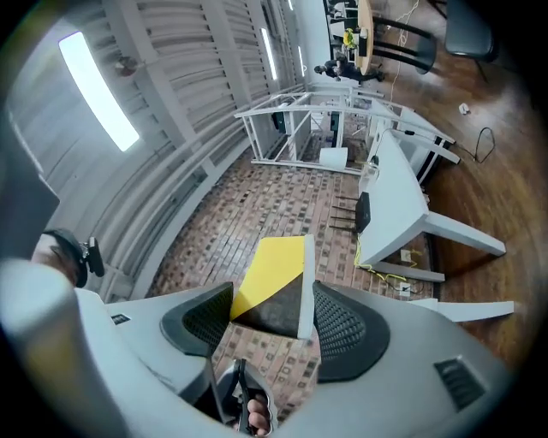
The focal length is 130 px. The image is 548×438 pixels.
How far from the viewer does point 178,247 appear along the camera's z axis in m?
1.301

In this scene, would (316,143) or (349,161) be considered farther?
(316,143)

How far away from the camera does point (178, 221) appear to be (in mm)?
1534

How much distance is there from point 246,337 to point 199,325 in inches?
41.73

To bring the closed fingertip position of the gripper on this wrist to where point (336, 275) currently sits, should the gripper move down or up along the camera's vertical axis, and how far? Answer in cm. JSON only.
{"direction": "down", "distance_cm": 36.1}

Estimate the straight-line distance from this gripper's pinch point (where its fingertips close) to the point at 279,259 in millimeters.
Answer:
23

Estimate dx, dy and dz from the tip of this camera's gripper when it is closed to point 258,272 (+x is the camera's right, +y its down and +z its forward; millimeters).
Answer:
(-7, -5, 6)

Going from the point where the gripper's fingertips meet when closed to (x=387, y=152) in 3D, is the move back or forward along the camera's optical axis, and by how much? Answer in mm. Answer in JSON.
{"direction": "forward", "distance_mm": 497}

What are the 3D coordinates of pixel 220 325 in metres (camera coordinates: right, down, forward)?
(-0.043, 0.084, 0.083)

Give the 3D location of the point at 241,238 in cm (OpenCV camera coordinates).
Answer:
(-30.4, 17.3, 121.3)

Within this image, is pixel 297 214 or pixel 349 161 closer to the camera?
pixel 297 214

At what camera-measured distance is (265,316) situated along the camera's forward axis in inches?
3.44

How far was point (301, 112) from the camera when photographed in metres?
1.230

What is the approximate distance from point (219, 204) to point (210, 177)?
0.730 m

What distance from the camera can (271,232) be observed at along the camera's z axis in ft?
3.891

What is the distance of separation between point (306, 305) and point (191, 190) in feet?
8.870

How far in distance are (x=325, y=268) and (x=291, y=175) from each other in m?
1.136

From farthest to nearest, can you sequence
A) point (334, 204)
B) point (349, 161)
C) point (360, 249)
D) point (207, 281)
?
point (349, 161)
point (334, 204)
point (207, 281)
point (360, 249)

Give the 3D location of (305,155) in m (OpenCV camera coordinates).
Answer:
(0.466, -0.959, 1.763)

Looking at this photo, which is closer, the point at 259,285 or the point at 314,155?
the point at 259,285

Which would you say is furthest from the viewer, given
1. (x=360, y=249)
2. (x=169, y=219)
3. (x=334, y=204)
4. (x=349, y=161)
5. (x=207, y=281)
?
(x=169, y=219)

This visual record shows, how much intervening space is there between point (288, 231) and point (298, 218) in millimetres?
165

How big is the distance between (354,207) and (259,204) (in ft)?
3.224

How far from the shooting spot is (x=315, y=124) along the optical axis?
2.261m

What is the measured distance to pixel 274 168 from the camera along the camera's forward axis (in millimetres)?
1707

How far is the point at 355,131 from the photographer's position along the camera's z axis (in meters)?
1.772

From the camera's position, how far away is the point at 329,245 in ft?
3.316
